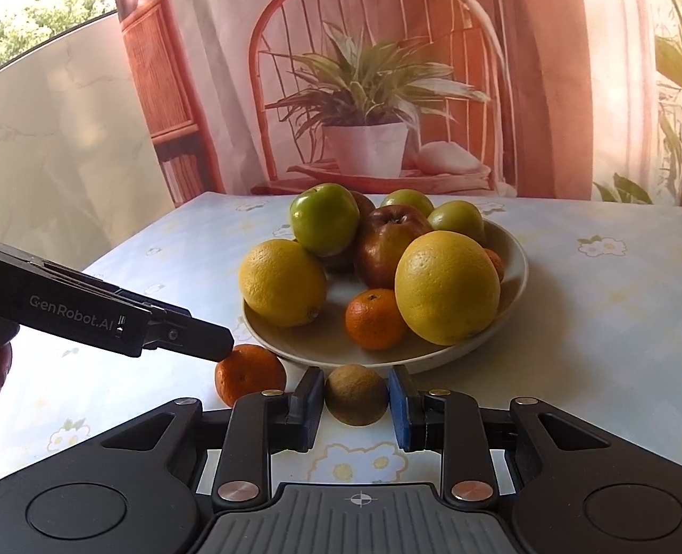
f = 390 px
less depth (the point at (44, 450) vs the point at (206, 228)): The point at (44, 450).
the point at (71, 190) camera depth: 87.4cm.
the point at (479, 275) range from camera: 18.0cm.
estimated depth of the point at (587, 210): 33.8cm.
